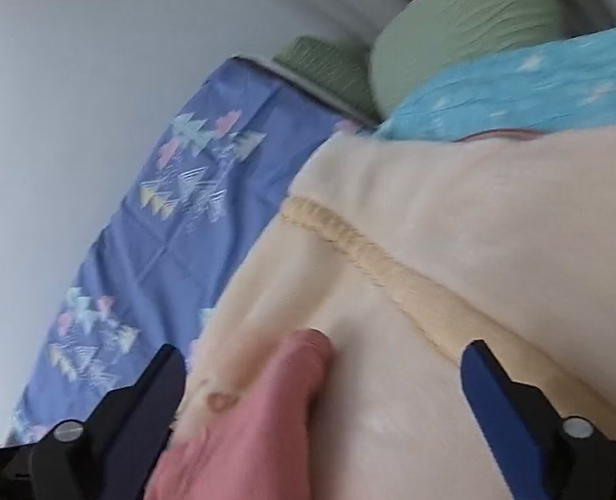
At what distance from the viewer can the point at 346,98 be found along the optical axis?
99.7 cm

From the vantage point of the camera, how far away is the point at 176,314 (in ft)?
3.253

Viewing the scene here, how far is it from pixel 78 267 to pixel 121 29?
31.78 inches

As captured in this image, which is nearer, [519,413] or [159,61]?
[519,413]

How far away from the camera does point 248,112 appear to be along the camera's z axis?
0.990 meters

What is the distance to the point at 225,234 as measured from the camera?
972 millimetres

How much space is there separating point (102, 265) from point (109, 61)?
67.0 centimetres

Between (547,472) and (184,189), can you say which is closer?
(547,472)

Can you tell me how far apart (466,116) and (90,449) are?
0.382 meters

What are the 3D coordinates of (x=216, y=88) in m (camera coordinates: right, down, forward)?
(-0.257, -0.445, 1.032)

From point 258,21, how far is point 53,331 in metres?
1.206

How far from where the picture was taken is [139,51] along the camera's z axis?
112.5cm

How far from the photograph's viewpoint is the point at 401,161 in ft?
1.290

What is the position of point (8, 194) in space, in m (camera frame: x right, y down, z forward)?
(-1.054, -0.182, 1.111)

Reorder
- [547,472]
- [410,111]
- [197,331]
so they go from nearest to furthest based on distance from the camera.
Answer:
1. [547,472]
2. [410,111]
3. [197,331]

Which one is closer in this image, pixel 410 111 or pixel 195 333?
pixel 410 111

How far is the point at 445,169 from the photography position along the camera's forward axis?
27.8 cm

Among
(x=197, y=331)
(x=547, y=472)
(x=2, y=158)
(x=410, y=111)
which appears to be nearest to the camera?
(x=547, y=472)

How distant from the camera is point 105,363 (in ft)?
3.348

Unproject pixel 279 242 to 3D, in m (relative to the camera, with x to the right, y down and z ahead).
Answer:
(-0.034, -0.009, 0.484)

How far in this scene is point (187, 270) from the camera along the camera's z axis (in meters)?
1.003

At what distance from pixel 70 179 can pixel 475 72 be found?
1.215 m

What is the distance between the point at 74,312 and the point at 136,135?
0.576 m
